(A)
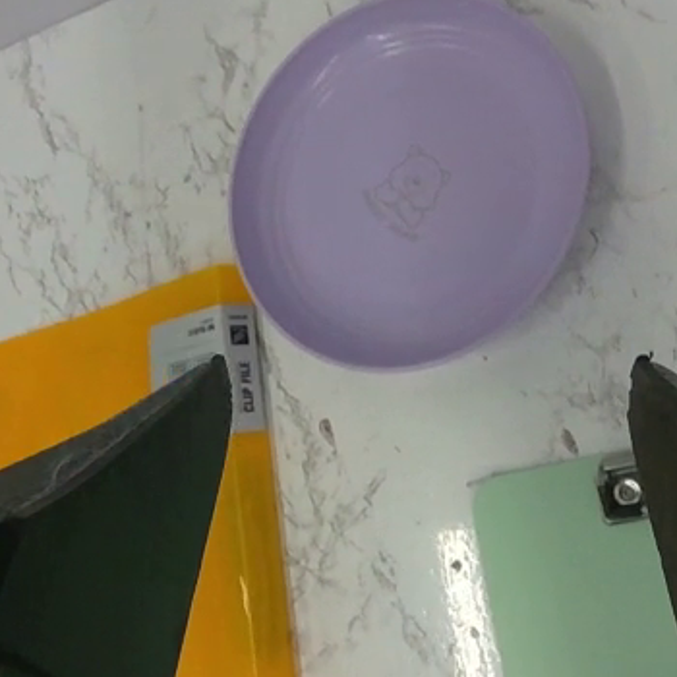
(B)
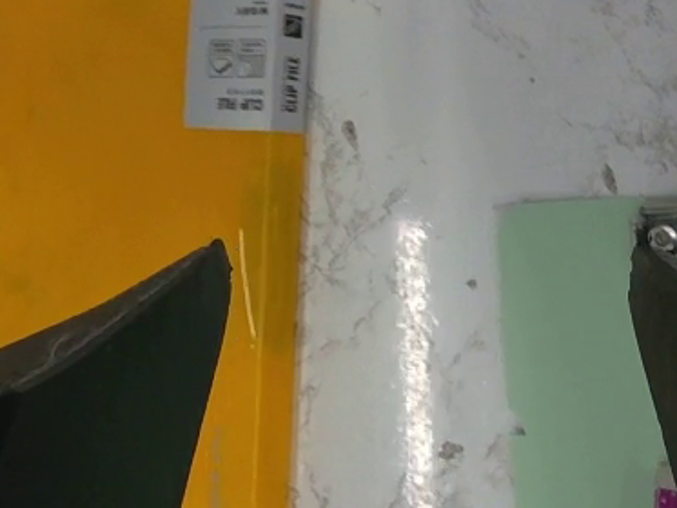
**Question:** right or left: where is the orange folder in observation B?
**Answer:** Left.

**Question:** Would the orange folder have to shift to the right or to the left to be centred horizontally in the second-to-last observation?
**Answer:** Right.

